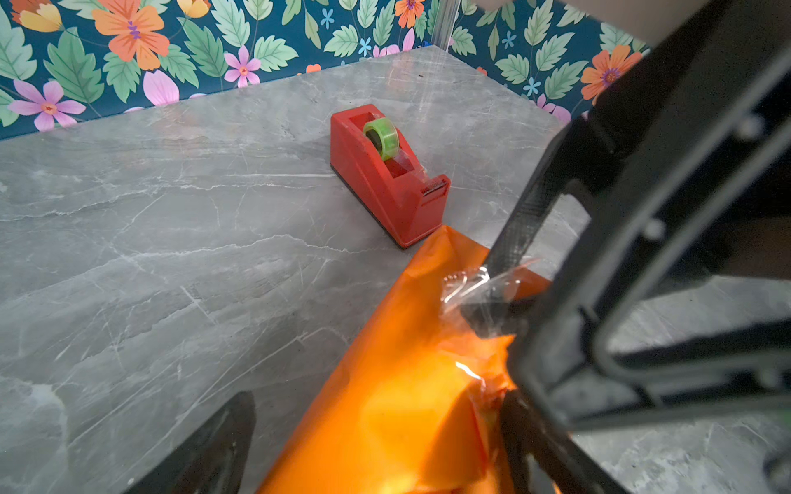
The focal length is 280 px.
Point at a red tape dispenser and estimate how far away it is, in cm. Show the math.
Location: (375, 161)
Edges: (357, 196), (411, 149)
Span in pixels = √((411 − 357)² + (196 − 149)²) = 72 px
True span ≈ 7.6 cm
Distance from the camera = focal length × true span / span in pixels = 280 × 7.6 / 72 = 29.6 cm
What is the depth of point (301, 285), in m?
0.255
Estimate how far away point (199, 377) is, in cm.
20.4
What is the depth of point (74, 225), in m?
0.261
